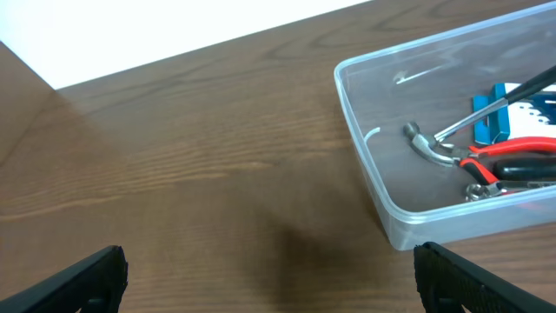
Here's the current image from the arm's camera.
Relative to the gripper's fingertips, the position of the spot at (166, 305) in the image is lower.
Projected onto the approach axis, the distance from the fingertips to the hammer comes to 21 centimetres.
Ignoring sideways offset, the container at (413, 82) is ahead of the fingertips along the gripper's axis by 26 centimetres.
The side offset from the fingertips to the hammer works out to 16 centimetres right.
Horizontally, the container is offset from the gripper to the right.
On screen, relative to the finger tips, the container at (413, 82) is higher.
